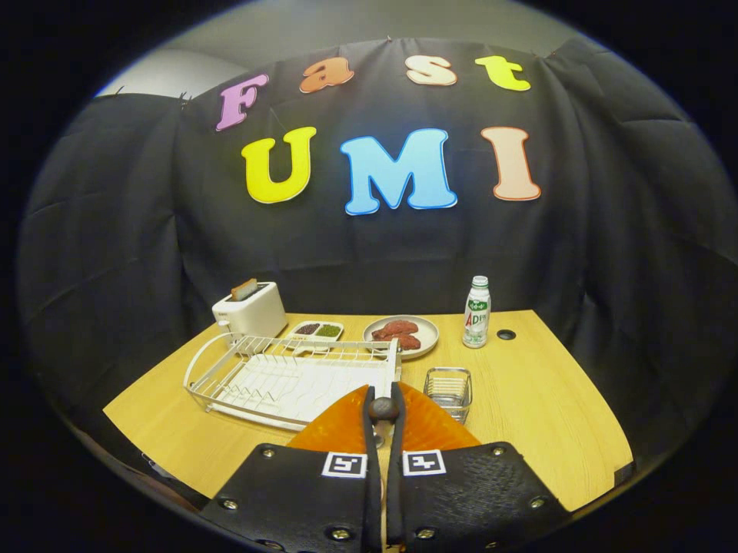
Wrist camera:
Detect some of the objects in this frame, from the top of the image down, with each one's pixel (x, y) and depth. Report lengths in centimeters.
blue letter: [420, 159], 66.8 cm
pink letter: [515, 183], 65.2 cm
yellow letter: [260, 187], 75.0 cm
bread slice: [241, 292], 62.3 cm
white plastic bottle: [477, 308], 54.8 cm
white toaster: [262, 313], 64.3 cm
white plate: [427, 334], 66.9 cm
white dish rack: [282, 382], 48.4 cm
metal wire basket: [450, 388], 44.8 cm

